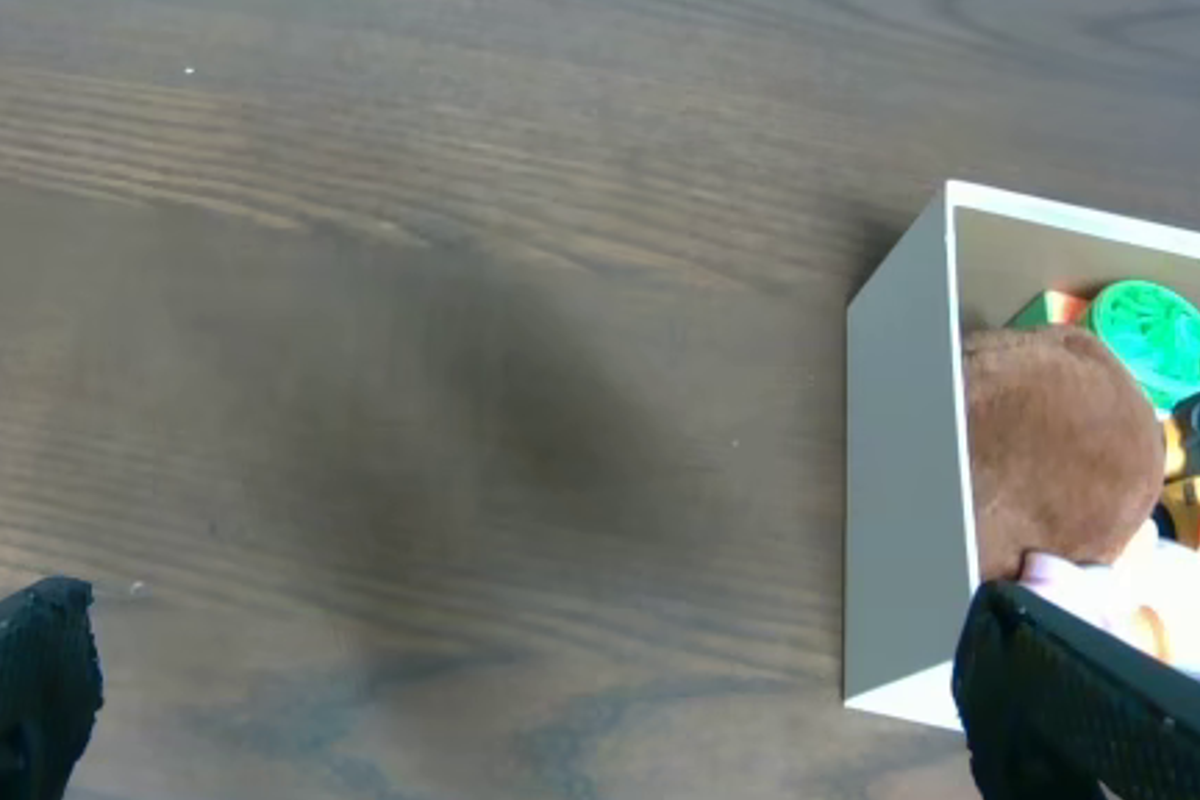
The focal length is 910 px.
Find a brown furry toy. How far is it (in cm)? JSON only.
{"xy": [1059, 418], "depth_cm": 31.3}
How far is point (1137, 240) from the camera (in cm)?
36.0
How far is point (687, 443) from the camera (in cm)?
40.0
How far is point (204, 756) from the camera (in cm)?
31.8
